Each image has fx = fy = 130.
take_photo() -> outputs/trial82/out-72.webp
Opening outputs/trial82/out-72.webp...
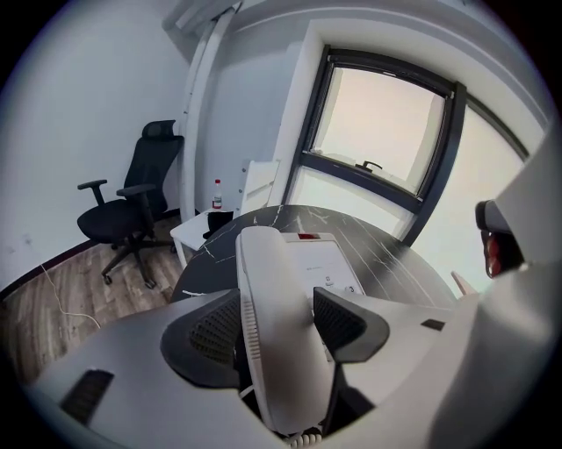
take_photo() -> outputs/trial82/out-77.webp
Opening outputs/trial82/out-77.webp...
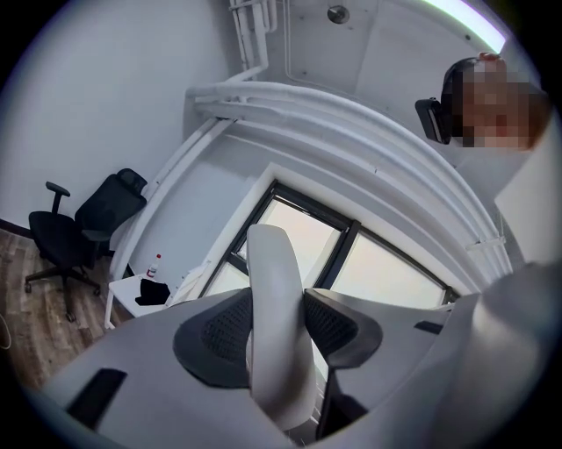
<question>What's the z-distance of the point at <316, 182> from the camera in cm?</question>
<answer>102.7</answer>
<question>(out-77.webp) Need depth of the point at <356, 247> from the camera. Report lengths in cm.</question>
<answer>121.0</answer>
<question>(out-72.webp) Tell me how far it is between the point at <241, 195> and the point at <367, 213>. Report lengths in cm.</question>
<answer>86.8</answer>
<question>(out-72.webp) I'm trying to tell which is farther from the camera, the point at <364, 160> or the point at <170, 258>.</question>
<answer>point at <170, 258></answer>
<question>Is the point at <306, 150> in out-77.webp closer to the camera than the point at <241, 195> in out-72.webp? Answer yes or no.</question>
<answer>No.</answer>
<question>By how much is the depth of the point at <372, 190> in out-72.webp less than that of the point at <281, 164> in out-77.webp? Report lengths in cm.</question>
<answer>36.2</answer>
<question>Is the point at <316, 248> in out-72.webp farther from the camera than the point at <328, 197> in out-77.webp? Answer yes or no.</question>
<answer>No.</answer>
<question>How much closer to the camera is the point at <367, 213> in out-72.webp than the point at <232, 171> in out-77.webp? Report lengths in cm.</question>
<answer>29.8</answer>
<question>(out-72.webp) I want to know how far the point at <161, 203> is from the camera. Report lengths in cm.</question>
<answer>78.1</answer>
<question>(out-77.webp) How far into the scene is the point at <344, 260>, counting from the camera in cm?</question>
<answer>108.7</answer>
